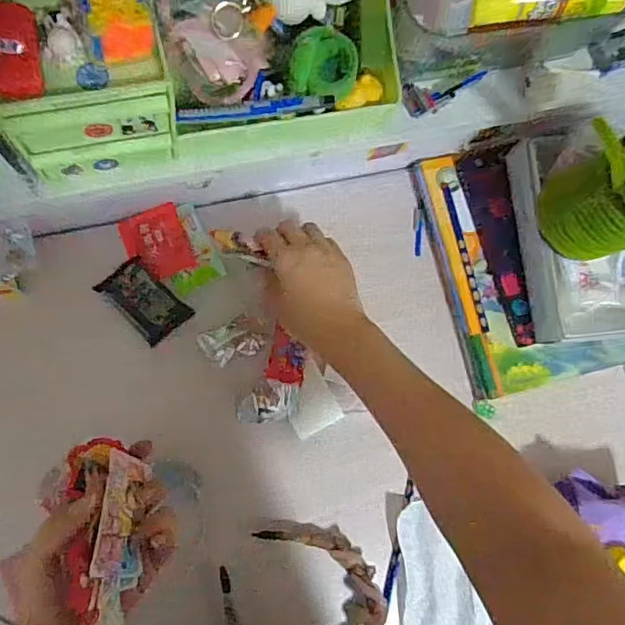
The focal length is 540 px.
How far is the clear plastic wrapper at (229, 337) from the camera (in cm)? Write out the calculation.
Endpoints: (205, 354), (266, 325)
Physical size ≈ 6.8 cm
Size in pixels = √((266 − 205)² + (354 − 325)²) = 68 px
Distance from the camera = focal length × physical size ÷ size in pixels = 540 × 6.8 ÷ 68 = 54.0 cm
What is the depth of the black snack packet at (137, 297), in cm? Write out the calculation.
Endpoints: (113, 271), (174, 331)
Physical size ≈ 8.5 cm
Size in pixels = √((174 − 113)² + (331 − 271)²) = 86 px
Distance from the camera = focal length × physical size ÷ size in pixels = 540 × 8.5 ÷ 86 = 53.4 cm
